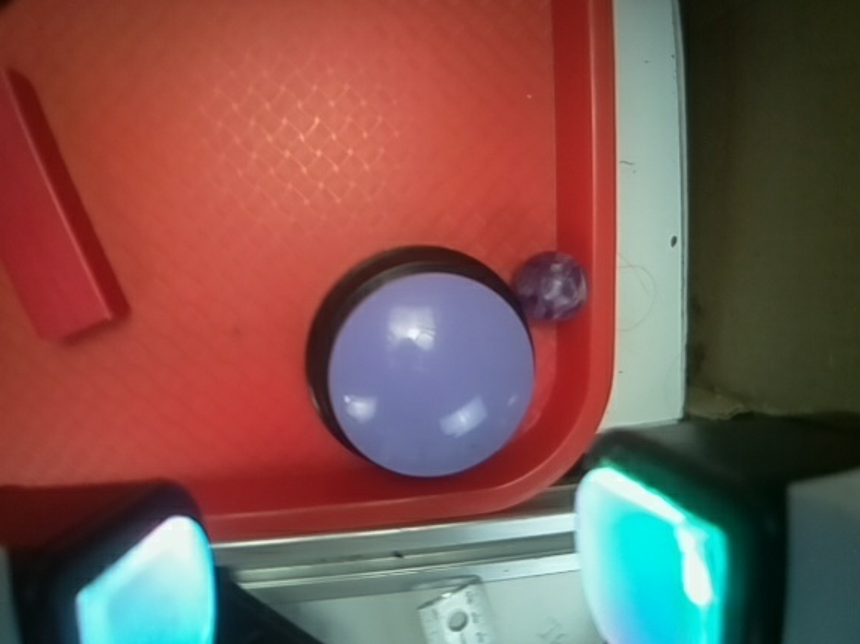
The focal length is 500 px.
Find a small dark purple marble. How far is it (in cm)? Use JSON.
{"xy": [551, 285], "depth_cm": 17.2}
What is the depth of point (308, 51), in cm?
17.5
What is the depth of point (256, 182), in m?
0.179
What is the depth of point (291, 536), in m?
0.192
